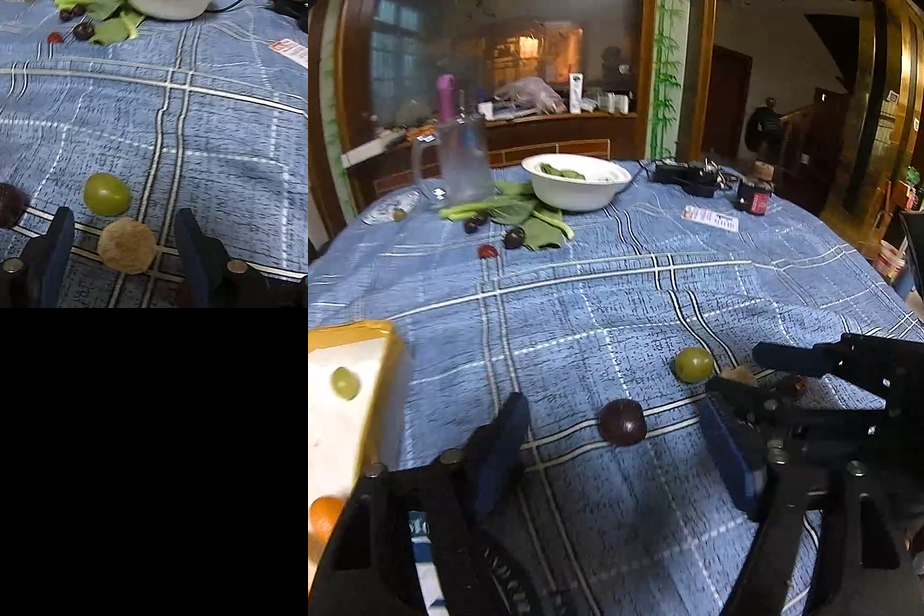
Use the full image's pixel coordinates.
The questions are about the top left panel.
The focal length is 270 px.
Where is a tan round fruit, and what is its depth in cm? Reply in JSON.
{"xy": [126, 246], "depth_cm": 12.5}
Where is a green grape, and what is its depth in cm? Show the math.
Pixel: (106, 194)
Edge pixels: (84, 183), (129, 208)
Size in pixels = sqrt((129 - 84)^2 + (208 - 183)^2) = 51 px
Physical size ≈ 2.8 cm
Depth = focal length * physical size / size in pixels = 270 * 2.8 / 51 = 14.8 cm
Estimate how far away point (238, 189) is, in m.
0.15
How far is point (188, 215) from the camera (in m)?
0.11
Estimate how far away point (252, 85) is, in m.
0.21
